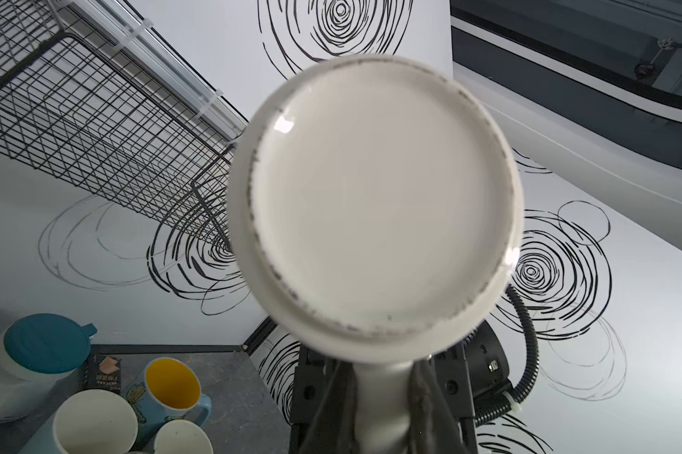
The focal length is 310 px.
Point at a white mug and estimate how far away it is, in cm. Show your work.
Position in the image: (180, 443)
Edges: (150, 440), (209, 440)
Span in pixels = 209 - 150 = 59 px
Real span ≈ 7.5 cm
Distance from the camera = focal length × real span / span in pixels = 310 × 7.5 / 59 = 39.4 cm
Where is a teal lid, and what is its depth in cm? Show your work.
Position in the image: (45, 340)
Edges: (39, 372), (55, 314)
Span in pixels = √((55 - 39)² + (372 - 314)²) = 60 px
Real span ≈ 7.2 cm
Distance from the camera = focal length × real span / span in pixels = 310 × 7.2 / 60 = 37.2 cm
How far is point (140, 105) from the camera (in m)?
0.373
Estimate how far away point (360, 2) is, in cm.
54.4
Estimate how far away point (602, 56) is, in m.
2.016
